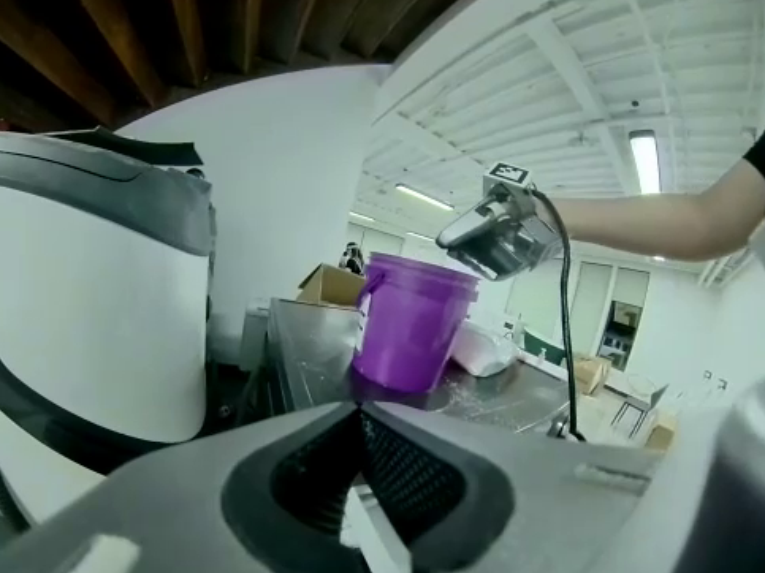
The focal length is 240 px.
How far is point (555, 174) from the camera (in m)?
2.18
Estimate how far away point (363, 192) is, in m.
4.57
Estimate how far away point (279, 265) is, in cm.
153.9
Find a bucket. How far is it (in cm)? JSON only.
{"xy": [412, 306], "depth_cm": 28.0}
